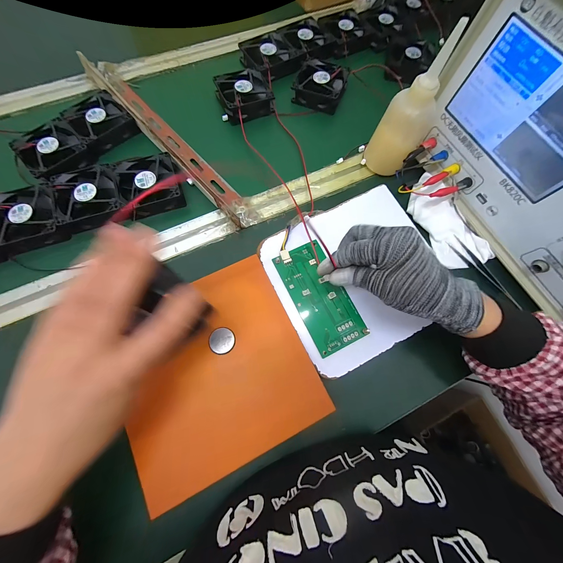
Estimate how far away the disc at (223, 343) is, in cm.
26.8
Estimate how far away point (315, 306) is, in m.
0.287
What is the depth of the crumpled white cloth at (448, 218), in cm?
32.8
